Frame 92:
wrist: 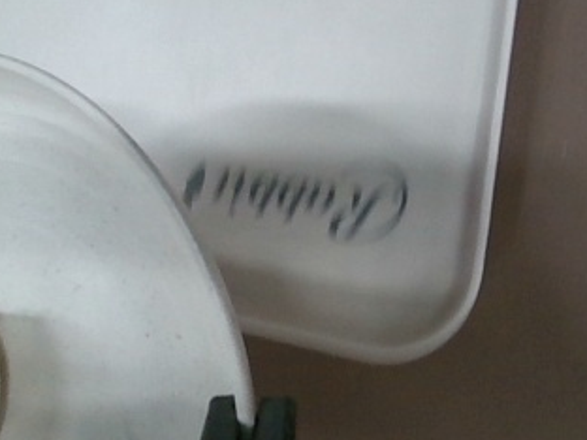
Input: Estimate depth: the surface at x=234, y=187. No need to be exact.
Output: approx. 26 cm
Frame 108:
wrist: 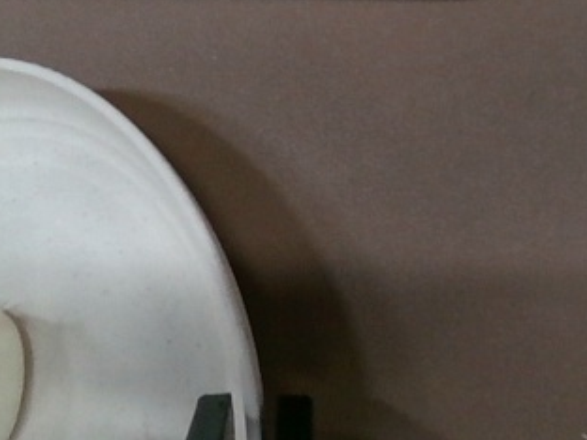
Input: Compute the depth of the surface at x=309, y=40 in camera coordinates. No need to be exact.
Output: approx. 18 cm
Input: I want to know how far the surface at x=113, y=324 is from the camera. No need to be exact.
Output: approx. 19 cm
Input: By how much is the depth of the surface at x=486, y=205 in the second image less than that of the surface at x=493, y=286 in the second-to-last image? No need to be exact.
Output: 7 cm
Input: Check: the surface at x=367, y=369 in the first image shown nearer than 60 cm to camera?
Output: yes
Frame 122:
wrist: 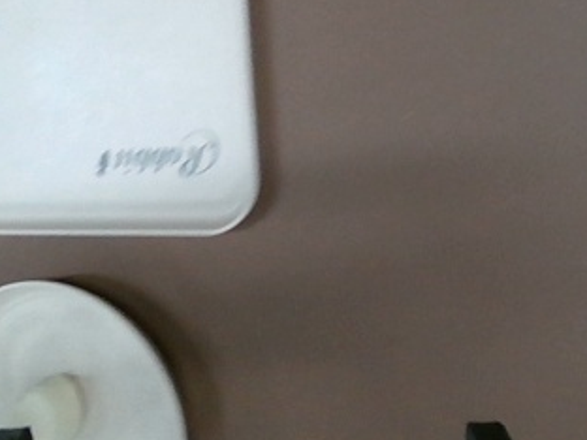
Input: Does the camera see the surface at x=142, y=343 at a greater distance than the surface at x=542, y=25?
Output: yes
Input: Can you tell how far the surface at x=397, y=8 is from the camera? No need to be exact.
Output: approx. 39 cm
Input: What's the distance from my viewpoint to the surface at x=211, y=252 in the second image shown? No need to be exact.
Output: approx. 16 cm
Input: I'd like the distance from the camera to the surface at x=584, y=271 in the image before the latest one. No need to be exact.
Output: approx. 15 cm
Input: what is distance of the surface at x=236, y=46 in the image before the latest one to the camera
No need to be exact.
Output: approx. 19 cm
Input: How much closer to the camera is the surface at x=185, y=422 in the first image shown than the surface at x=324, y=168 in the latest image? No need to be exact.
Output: 24 cm
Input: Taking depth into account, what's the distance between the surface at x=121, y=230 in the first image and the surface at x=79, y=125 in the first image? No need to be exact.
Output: approx. 3 cm
